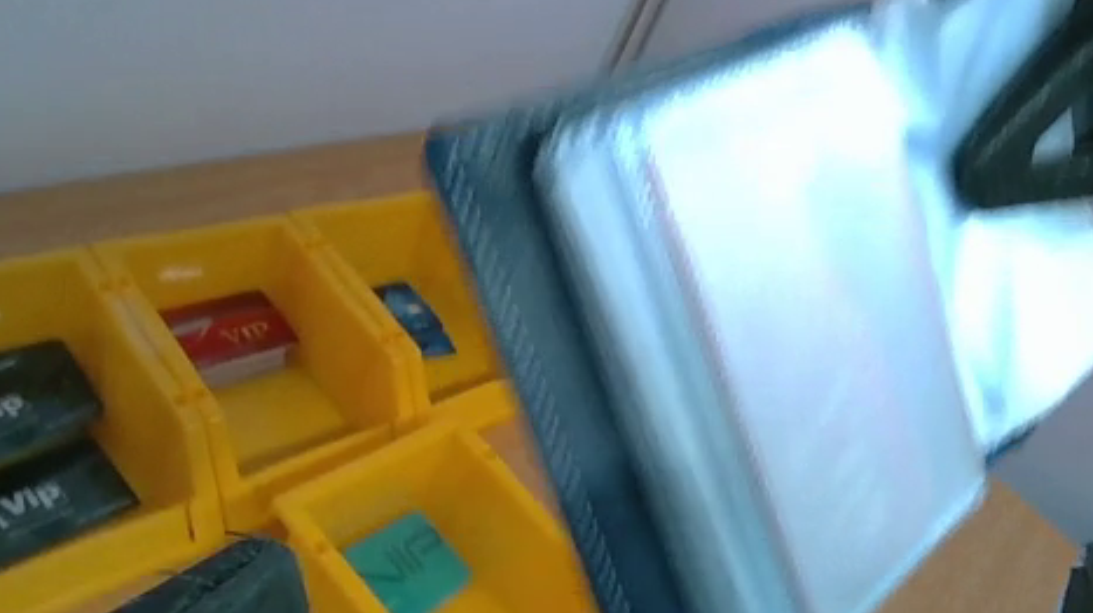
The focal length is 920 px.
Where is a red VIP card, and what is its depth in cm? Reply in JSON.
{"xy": [239, 335], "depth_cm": 57.5}
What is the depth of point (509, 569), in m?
0.52
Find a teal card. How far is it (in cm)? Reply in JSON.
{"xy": [406, 562], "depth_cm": 52.6}
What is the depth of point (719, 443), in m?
0.14
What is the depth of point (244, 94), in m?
0.70
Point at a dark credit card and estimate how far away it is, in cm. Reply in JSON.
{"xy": [10, 405], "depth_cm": 47.6}
